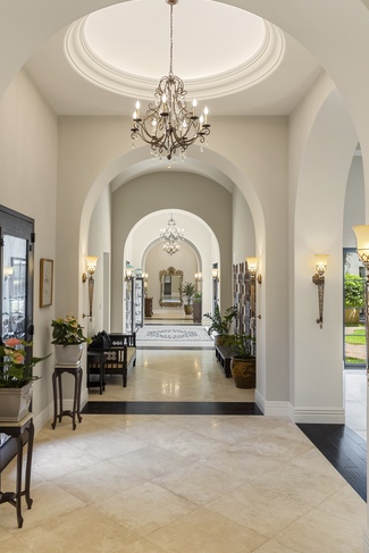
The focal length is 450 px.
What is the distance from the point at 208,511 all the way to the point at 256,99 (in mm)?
4679

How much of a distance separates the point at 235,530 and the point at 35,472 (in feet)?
6.67

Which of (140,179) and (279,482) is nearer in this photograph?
(279,482)

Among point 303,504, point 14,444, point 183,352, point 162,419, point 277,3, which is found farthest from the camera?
point 183,352

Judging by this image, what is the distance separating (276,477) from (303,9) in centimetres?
396

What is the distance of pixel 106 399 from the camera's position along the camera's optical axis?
7196 millimetres

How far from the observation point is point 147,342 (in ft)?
45.9

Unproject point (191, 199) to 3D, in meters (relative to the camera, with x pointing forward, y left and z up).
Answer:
(12.24, -0.18, 2.10)

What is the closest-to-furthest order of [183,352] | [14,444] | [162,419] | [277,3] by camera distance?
[277,3] < [14,444] < [162,419] < [183,352]

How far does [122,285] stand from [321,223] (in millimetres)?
7536

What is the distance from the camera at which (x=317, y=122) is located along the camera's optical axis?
5255 mm

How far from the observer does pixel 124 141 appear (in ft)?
20.8

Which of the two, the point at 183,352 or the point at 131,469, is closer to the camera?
the point at 131,469

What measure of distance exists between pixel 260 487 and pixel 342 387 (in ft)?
7.81

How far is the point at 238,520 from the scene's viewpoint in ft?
11.9

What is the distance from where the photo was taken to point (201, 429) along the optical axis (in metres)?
5.77

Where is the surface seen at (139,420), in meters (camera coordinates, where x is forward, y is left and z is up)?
(6.09, 0.60, -1.90)

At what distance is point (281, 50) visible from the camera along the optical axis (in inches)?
183

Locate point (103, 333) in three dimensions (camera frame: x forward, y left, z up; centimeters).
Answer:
(877, 156, -109)

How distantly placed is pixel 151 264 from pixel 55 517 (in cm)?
2460

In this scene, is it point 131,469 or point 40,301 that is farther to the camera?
point 40,301

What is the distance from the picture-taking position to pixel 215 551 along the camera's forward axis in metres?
3.22

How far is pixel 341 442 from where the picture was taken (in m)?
5.44
